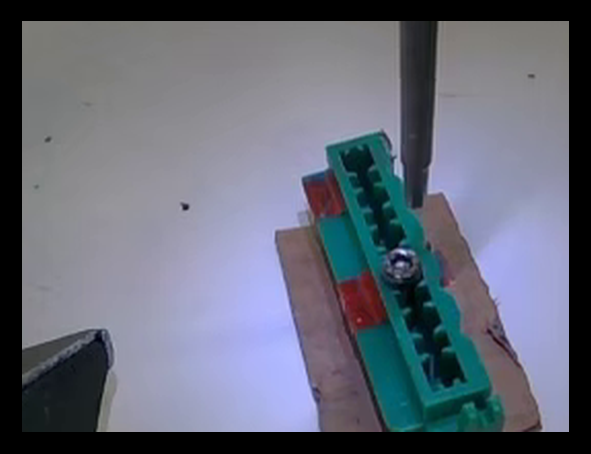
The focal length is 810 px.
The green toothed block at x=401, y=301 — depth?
Roughly 4.2 inches.

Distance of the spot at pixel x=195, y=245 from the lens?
Roughly 5.1 inches.

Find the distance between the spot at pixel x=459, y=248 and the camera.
Roughly 4.8 inches.

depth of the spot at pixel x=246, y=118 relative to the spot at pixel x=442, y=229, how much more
Roughly 0.9 inches.

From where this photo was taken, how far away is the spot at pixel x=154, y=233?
Roughly 5.2 inches.

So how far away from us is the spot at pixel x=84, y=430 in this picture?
Roughly 3.7 inches.

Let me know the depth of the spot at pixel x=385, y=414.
Roughly 4.0 inches.

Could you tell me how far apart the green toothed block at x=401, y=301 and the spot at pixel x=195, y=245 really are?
Roughly 1.5 inches.

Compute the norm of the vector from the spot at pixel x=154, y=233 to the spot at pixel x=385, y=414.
Roughly 2.0 inches.

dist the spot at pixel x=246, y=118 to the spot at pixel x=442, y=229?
Roughly 1.7 inches.

